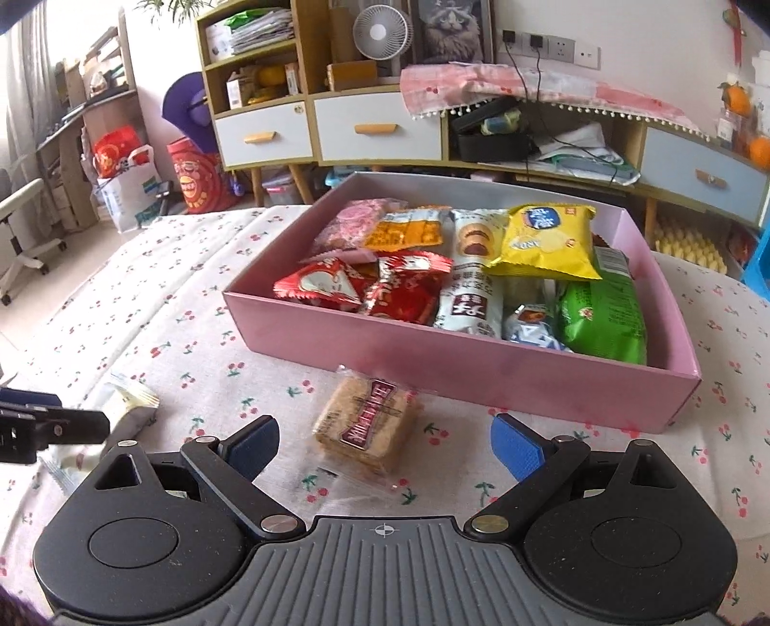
Ignoring left and right, is the yellow wrapper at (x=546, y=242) up or down from the pink box at (x=576, y=387) in the picture?

up

To place the brown biscuit pack at (x=367, y=420) at the yellow wrapper, which direction across the image would it travel, left or right?

right

Is the brown biscuit pack at (x=367, y=420) narrower than a width of 0.07 metres? Answer yes or no.

yes

To be horizontally centred in the wrist-camera photo, does the green pack at (x=600, y=314) need to move right or left?

left

